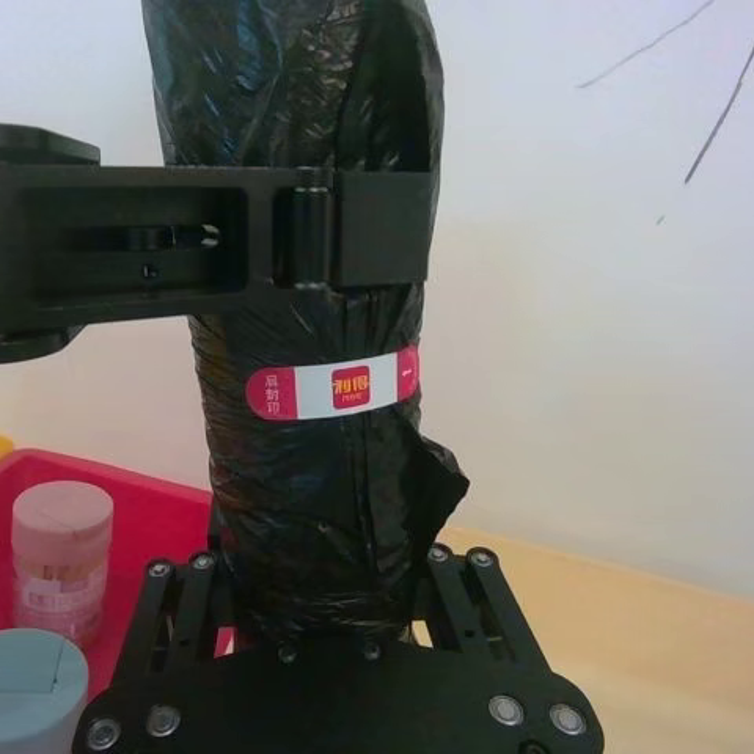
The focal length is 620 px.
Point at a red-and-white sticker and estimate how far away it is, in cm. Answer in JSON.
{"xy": [318, 391], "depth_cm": 10.7}
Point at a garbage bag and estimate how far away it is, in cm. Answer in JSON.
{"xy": [332, 506], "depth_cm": 11.9}
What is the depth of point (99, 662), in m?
0.334
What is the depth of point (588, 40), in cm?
35.1
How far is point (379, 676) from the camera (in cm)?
10.7
